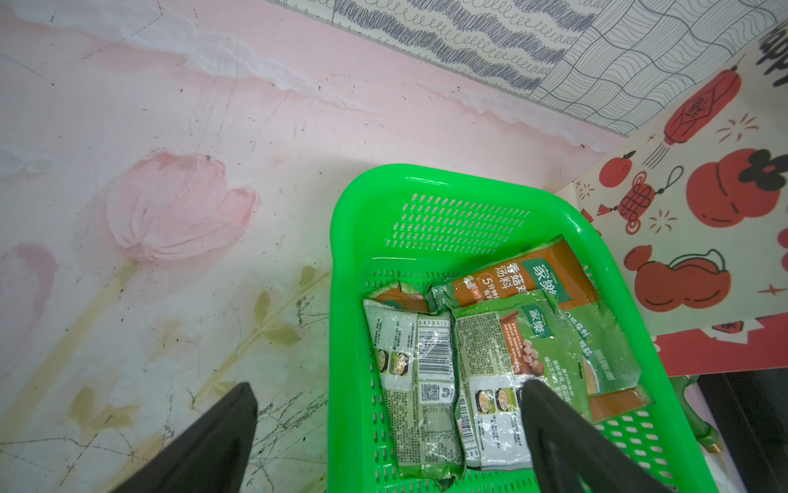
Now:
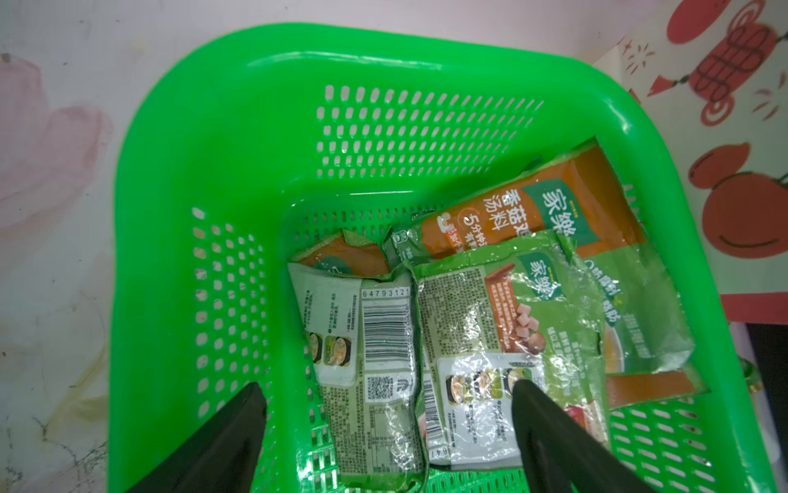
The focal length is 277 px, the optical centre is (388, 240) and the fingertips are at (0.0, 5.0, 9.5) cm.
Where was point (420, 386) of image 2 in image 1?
[457, 396]
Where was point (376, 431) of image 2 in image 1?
[428, 426]
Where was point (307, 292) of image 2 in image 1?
[378, 320]
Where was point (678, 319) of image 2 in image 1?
[628, 352]
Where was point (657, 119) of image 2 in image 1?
[601, 228]
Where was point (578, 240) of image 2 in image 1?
[558, 298]
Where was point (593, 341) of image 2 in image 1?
[576, 368]
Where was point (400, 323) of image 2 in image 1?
[444, 346]
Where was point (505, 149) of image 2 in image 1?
[506, 239]
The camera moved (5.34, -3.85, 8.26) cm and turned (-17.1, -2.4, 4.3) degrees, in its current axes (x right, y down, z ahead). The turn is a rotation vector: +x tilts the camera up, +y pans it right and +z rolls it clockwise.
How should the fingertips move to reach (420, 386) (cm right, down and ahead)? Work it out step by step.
Same point in image 1: (457, 396)
Lens distortion: small
Without the rotation = (457, 396) rotated by (17.1, 2.4, -4.3) degrees = (469, 296)
Parallax in y = 296 − 386 = -90 px
Pixels from centre = 296 − 240 = 56 px
Depth = (focal length × move down − pixels from centre × move ahead) / parallax = (277 × (-3.85) − 56 × 8.26) / (-90) = (-1066.45 − 462.56) / (-90) = -1529.01 / (-90) = 17.0 cm
Right of the camera ≈ 1.9 cm
Down from the camera ≈ 8.5 cm
Offset = (right, down, depth) − fingertips = (1.9, 8.5, 17.0) − (0.0, 5.0, 9.5) = (1.9, 3.5, 7.5) cm
Between the fingers? no
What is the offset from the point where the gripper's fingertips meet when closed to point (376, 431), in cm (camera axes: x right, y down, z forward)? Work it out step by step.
Same point in image 1: (428, 426)
Lens distortion: small
Without the rotation = (428, 426) rotated by (17.1, 2.4, -4.3) degrees = (443, 321)
Parallax in y = 321 − 431 = -110 px
Pixels from centre = 321 − 240 = 81 px
Depth = (focal length × move down − pixels from centre × move ahead) / parallax = (277 × (-3.85) − 81 × 8.26) / (-110) = (-1066.45 − 669.06) / (-110) = -1735.51 / (-110) = 15.8 cm
Right of the camera ≈ -0.7 cm
Down from the camera ≈ 10.3 cm
Offset = (right, down, depth) − fingertips = (-0.7, 10.3, 15.8) − (0.0, 5.0, 9.5) = (-0.7, 5.3, 6.3) cm
Between the fingers? no
